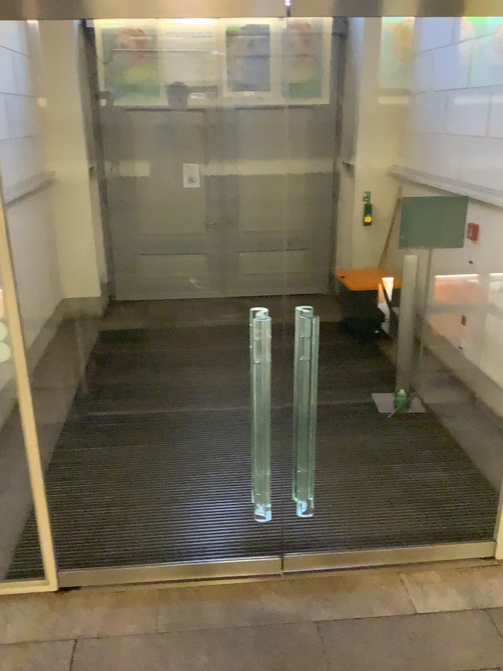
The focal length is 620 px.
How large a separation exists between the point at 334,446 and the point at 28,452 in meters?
2.51

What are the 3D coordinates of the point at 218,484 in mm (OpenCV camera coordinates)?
(-236, 1049, 4358)

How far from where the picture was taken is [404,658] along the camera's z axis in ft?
9.63

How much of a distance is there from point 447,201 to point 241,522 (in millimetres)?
2888

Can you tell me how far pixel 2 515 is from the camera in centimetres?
395

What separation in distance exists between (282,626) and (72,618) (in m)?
1.08

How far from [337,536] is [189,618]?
1065 mm

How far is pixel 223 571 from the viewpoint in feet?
11.4

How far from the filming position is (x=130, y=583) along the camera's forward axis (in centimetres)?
341

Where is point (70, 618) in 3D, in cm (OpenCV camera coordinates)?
(-94, 146, 317)

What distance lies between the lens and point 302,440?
4878 millimetres

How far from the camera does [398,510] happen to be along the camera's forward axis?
4025mm

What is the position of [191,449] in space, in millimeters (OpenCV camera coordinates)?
(-465, 888, 4815)

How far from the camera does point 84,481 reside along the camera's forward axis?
172 inches

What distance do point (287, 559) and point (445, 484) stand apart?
1.39 m

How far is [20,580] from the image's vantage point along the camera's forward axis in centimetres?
341

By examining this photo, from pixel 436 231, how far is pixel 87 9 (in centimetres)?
327

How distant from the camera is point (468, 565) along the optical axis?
353cm
